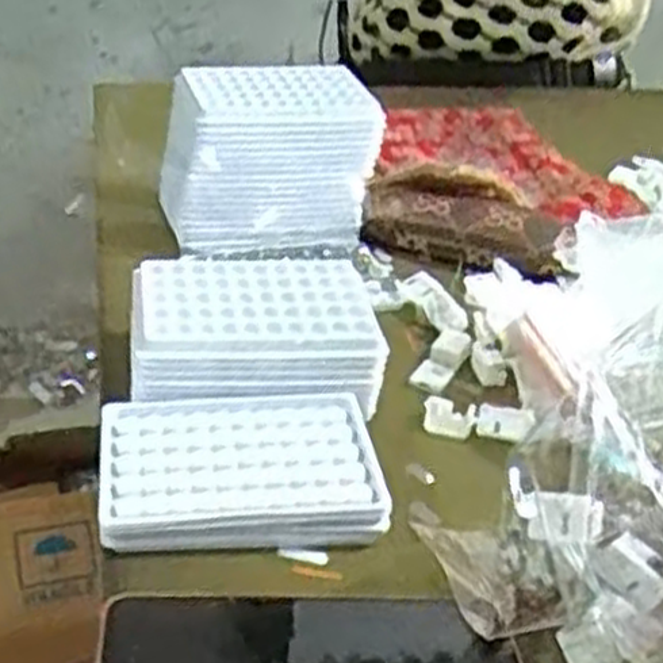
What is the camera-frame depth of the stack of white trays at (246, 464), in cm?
50.1
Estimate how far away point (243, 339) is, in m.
0.545
